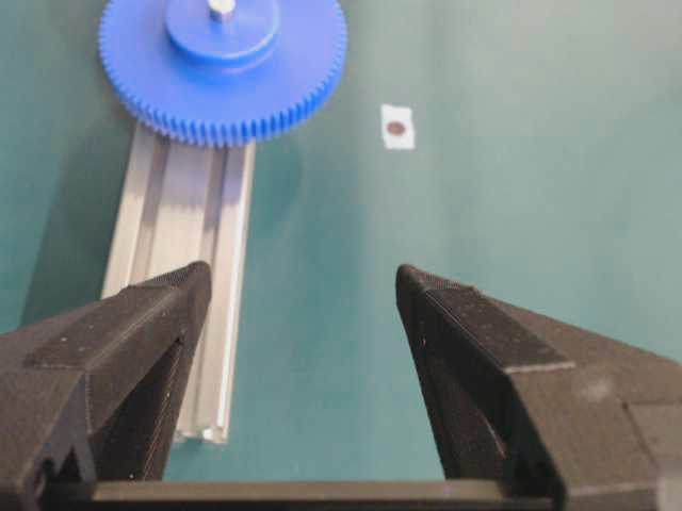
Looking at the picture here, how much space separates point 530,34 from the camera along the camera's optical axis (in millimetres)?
452

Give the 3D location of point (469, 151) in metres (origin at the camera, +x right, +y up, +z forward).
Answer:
(0.083, 0.058, 0.398)

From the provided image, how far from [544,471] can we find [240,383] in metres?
0.245

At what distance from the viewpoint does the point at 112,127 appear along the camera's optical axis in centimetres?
38.9

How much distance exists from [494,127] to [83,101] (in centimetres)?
24.5

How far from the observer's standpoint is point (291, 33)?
34.2cm

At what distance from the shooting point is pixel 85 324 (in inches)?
4.52

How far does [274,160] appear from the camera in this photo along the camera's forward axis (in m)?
0.384

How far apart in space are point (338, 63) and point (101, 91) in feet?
0.505

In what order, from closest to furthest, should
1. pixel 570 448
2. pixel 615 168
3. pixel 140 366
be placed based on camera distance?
pixel 570 448 < pixel 140 366 < pixel 615 168

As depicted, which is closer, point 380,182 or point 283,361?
point 283,361

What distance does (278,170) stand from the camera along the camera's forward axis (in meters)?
0.381

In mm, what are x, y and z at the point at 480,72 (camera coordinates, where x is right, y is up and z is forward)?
(96, 113, 430)

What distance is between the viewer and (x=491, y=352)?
10.0 cm

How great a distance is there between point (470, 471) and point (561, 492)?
0.041 meters

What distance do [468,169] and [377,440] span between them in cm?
16.6

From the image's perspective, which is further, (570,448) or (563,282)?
(563,282)

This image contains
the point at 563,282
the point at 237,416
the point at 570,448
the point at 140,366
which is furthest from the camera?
the point at 563,282

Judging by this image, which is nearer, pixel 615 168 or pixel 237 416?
pixel 237 416

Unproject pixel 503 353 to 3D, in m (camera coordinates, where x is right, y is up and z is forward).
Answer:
(0.026, -0.015, 0.099)

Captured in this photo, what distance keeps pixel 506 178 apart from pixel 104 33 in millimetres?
230

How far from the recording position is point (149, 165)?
0.342 m

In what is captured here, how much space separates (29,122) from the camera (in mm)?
387
